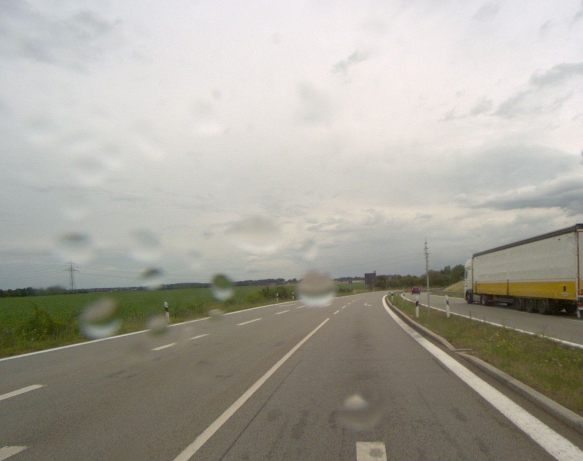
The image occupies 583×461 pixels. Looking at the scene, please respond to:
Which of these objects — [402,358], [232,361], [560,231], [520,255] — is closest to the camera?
[402,358]

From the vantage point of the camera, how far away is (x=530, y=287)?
53.6ft

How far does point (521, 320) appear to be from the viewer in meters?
13.4

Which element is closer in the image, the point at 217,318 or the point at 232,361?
the point at 232,361

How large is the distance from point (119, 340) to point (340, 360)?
897 cm

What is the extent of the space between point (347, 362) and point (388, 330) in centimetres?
557

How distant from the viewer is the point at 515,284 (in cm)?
1819

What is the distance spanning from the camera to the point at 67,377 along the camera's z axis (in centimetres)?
713

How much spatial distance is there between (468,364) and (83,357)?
9.46 m

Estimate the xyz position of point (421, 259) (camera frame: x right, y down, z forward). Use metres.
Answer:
(6.50, 1.42, 16.40)

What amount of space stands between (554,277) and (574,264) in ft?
5.41

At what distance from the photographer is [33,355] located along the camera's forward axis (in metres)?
10.7

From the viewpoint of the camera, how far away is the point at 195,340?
1122 cm

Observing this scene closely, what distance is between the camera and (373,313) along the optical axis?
761 inches

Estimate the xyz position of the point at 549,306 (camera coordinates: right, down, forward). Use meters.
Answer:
(12.47, 3.53, 14.56)

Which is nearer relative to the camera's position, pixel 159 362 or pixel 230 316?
pixel 159 362

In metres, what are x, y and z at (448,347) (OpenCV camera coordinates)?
(3.97, 2.91, 7.86)

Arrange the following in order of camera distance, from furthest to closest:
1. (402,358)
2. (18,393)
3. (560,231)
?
1. (560,231)
2. (402,358)
3. (18,393)

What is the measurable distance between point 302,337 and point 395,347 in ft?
11.4

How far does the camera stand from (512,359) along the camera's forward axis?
6.13 meters

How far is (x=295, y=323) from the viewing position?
1548cm

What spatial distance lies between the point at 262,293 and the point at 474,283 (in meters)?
25.0

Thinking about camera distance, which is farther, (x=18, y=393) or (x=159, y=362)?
(x=159, y=362)
